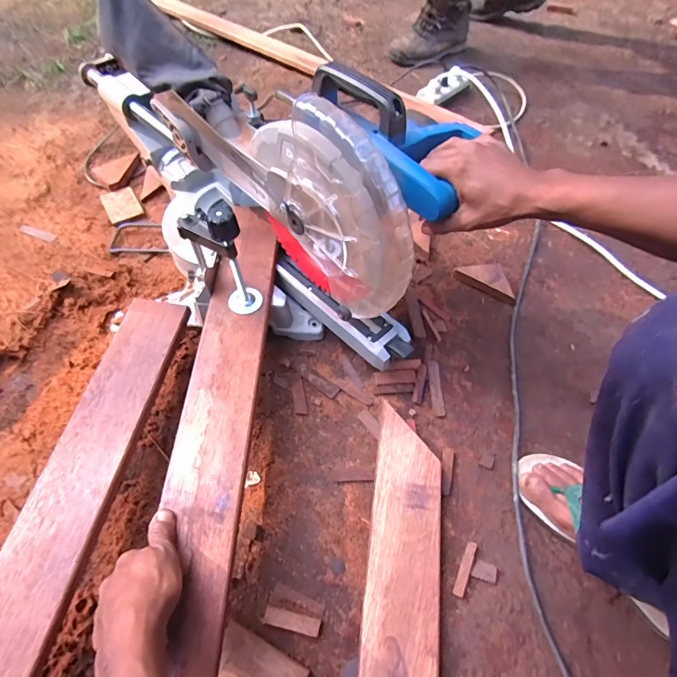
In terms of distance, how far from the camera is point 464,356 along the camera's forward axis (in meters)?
0.69

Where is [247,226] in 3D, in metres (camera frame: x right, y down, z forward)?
(-0.153, -0.189, 0.705)

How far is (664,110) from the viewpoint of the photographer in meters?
1.11

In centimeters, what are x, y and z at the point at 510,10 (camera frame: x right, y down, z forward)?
(54.4, -103.6, 132.6)

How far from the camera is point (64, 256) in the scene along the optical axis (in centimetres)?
78.2

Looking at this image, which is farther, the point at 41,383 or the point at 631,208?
the point at 41,383

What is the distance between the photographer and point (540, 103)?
1.10m

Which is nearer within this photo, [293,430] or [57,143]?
[293,430]

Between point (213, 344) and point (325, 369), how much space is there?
18.6 centimetres

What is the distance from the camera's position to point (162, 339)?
601mm

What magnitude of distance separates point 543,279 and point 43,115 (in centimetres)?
122.3

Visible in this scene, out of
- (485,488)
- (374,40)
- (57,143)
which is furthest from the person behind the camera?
(374,40)

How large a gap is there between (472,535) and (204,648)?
33.8 cm

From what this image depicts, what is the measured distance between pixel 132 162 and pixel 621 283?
1017mm

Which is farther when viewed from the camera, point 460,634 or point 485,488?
point 485,488

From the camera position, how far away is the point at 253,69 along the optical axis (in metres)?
1.18

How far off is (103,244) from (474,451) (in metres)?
0.76

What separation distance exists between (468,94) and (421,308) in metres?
0.71

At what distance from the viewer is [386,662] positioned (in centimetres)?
46.0

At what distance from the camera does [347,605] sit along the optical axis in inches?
20.04

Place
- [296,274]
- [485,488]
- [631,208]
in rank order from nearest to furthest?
[631,208] < [485,488] < [296,274]

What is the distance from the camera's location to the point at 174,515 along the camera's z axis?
455mm

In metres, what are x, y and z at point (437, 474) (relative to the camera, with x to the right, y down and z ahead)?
(0.136, 0.186, 0.573)
